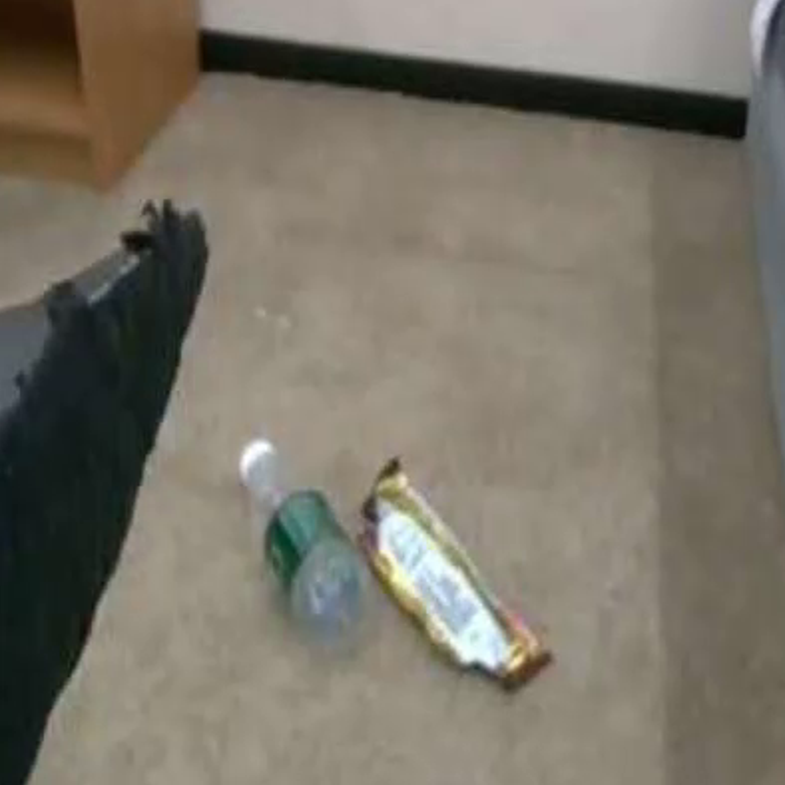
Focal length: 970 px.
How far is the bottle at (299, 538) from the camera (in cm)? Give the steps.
Actual size ≈ 5.9 cm
Edges: (266, 554), (337, 522)
Size in pixels = √((337 - 266)² + (554 - 522)²) = 78 px
Depth = focal length · actual size / size in pixels = 970 · 5.9 / 78 = 73.4 cm
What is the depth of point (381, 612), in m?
0.782
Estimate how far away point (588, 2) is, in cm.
140.4
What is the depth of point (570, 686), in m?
0.744
